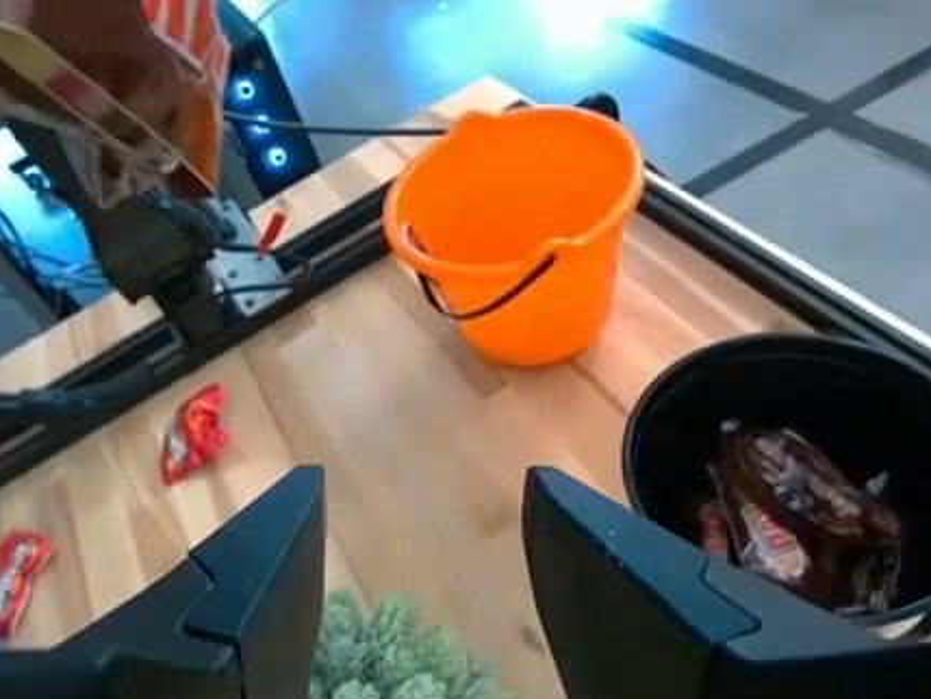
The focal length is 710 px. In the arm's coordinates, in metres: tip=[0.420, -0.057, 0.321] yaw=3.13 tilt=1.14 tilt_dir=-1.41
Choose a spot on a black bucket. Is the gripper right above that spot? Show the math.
Black bucket: at (916, 446)
Spot straight below the gripper: below the picture
Gap right in the picture: about 0.168 m
Gap up in the picture: about 0.142 m
Picture right, in the arm's axes = (cos(yaw), sin(yaw)) = (cos(3.13), sin(3.13)) = (-1.000, 0.012)
Picture up, in the arm's axes = (-sin(yaw), cos(yaw)) = (-0.012, -1.000)
Move = gap right * picture right + gap up * picture up = 0.168 * (-1.000, 0.012) + 0.142 * (-0.012, -1.000) = (-0.170, -0.140) m
Goal = tip + move = (0.420, -0.057) + (-0.170, -0.140) = (0.250, -0.197) m
Length of the move = sqrt((-0.170)^2 + (-0.140)^2) = 0.220 m
Lined up (within 0.02 m)? 0.220 >= 0.02, so no
